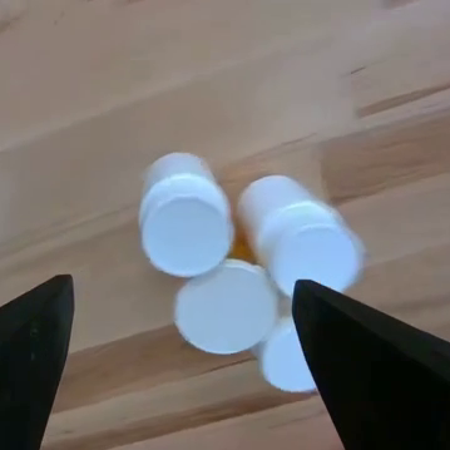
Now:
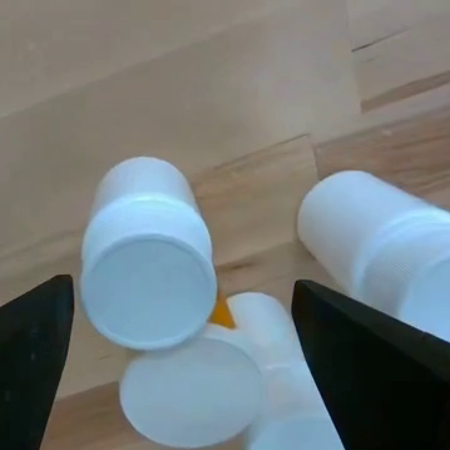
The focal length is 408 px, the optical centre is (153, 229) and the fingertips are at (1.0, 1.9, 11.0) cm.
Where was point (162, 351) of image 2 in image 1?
[201, 277]
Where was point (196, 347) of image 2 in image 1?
[223, 274]
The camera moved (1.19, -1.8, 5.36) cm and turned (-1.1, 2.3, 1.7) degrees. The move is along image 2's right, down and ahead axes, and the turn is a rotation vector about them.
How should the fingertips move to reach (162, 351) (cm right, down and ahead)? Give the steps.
Match in image 1: (201, 277)
Lens distortion: small
Without the rotation = (201, 277) rotated by (1.1, -2.3, -1.7) degrees = (186, 268)
Disparity in y = 268 - 351 = -83 px
Pixels from centre = 268 - 229 = 39 px
Depth = (focal length * move down - pixels from centre * move ahead) / disparity = (408 * (-1.8) - 39 * 5.36) / (-83) = (-734.4 - 209.04) / (-83) = -943.44 / (-83) = 11.4 cm
Right of the camera = (x - centre x) * depth / focal length = (162 - 153) * 11.4 / 408 = 0.3 cm
Down from the camera = (y - centre y) * depth / focal length = (351 - 229) * 11.4 / 408 = 3.4 cm
From the fingertips = (right, down, depth) - fingertips = (0.3, 3.4, 11.4) - (1.0, 1.9, 11.0) = (-0.7, 1.5, 0.4) cm
Between the fingers? maybe
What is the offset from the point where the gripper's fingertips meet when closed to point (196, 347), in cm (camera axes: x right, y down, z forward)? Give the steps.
Match in image 1: (223, 274)
Lens distortion: small
Without the rotation = (223, 274) rotated by (1.1, -2.3, -1.7) degrees = (207, 264)
Disparity in y = 264 - 347 = -83 px
Pixels from centre = 264 - 229 = 35 px
Depth = (focal length * move down - pixels from centre * move ahead) / disparity = (408 * (-1.8) - 35 * 5.36) / (-83) = (-734.4 - 187.6) / (-83) = -922 / (-83) = 11.1 cm
Right of the camera = (x - centre x) * depth / focal length = (196 - 153) * 11.1 / 408 = 1.2 cm
Down from the camera = (y - centre y) * depth / focal length = (347 - 229) * 11.1 / 408 = 3.2 cm
From the fingertips = (right, down, depth) - fingertips = (1.2, 3.2, 11.1) - (1.0, 1.9, 11.0) = (0.2, 1.3, 0.1) cm
Between the fingers? maybe
